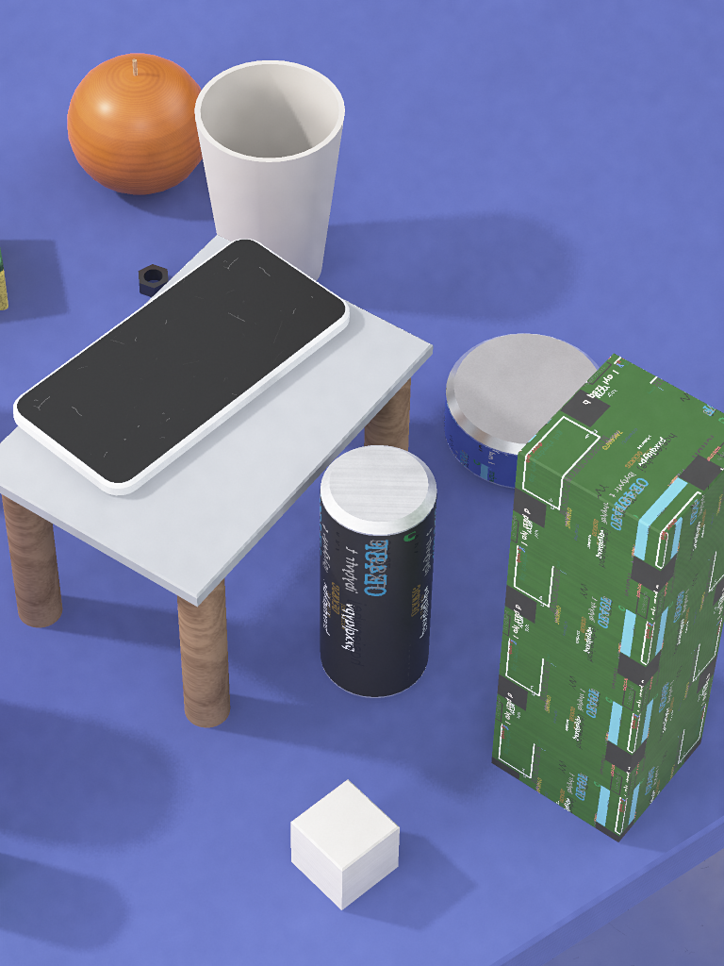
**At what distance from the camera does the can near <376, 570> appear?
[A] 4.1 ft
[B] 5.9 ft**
[A] 4.1 ft

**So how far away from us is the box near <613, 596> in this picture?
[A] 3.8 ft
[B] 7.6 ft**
[A] 3.8 ft

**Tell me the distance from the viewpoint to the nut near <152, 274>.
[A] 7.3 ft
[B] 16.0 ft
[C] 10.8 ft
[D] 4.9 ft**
[D] 4.9 ft

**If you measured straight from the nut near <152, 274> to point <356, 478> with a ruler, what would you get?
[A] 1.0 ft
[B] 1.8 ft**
[A] 1.0 ft

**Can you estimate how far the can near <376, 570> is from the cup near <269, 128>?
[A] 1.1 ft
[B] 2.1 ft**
[A] 1.1 ft

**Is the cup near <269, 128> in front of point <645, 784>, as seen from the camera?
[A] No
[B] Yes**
[A] No

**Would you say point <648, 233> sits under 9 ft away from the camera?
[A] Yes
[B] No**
[A] Yes

